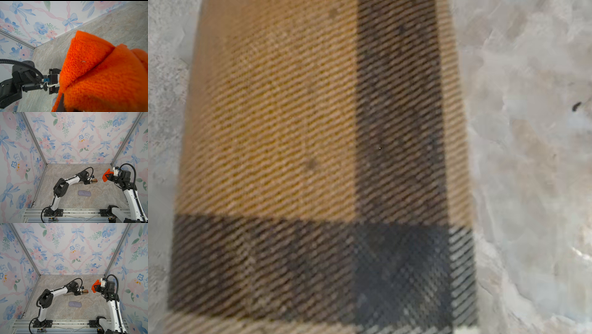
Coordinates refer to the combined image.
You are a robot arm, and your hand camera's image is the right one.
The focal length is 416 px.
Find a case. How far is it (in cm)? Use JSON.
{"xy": [324, 144], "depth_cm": 8.0}
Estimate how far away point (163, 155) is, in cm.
20.1
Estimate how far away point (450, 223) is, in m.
0.079
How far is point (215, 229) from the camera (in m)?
0.077
